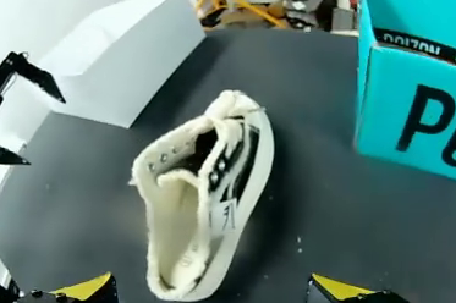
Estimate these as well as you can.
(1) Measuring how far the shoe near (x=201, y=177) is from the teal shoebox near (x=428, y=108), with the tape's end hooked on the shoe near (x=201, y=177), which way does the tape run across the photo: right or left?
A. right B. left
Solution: A. right
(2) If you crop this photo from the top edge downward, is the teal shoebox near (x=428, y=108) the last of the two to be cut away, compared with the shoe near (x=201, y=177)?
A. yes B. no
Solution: B. no
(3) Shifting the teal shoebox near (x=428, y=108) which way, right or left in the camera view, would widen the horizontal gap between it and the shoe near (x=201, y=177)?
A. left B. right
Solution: B. right
